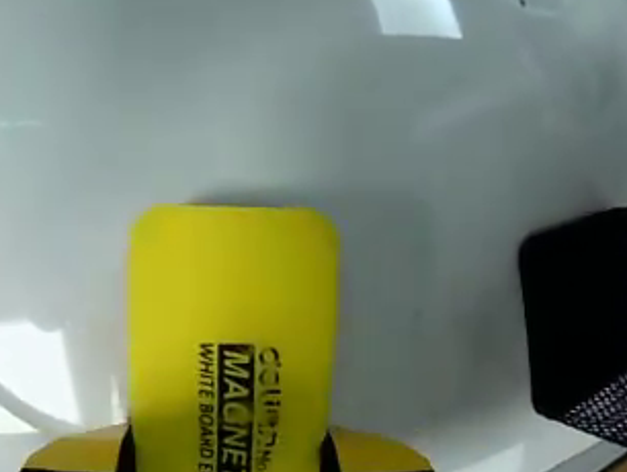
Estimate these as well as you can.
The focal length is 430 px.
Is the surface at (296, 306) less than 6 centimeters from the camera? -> no
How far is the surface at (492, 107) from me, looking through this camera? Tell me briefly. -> About 15.2 centimeters from the camera.
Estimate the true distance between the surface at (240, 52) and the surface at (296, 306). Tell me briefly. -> Around 8.6 centimeters.
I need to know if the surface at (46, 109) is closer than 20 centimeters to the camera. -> yes
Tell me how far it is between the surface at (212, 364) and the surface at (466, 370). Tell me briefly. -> Somewhere around 9.5 centimeters.
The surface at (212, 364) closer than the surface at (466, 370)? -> yes
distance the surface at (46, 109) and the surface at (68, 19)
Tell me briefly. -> Close to 3.5 centimeters.
